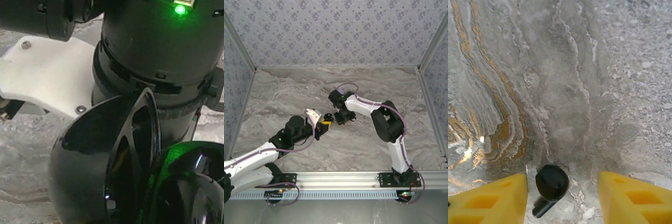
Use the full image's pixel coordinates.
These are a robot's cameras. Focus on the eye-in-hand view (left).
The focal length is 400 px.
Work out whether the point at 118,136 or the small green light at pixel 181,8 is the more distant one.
small green light at pixel 181,8
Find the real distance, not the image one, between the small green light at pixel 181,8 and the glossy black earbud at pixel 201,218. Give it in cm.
9
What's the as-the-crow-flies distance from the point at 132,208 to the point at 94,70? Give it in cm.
12
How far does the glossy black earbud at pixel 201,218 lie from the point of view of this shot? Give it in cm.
7
